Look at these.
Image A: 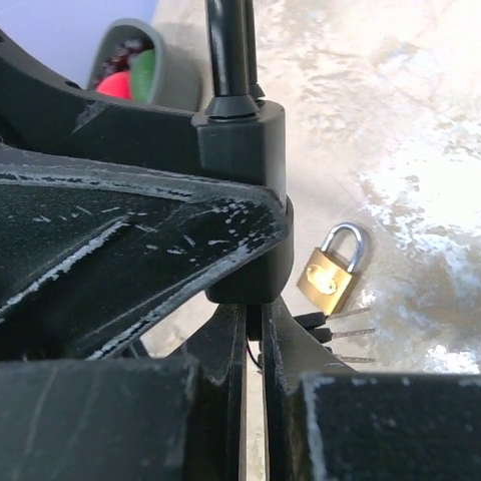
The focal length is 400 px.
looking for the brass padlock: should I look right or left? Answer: right
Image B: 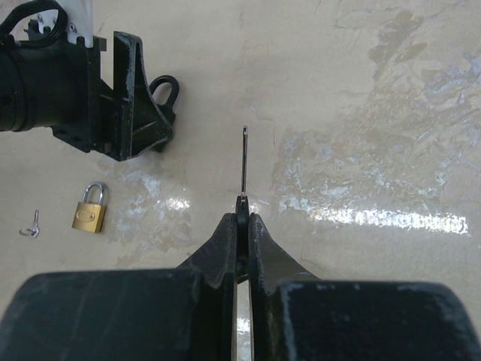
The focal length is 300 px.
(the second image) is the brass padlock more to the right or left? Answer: left
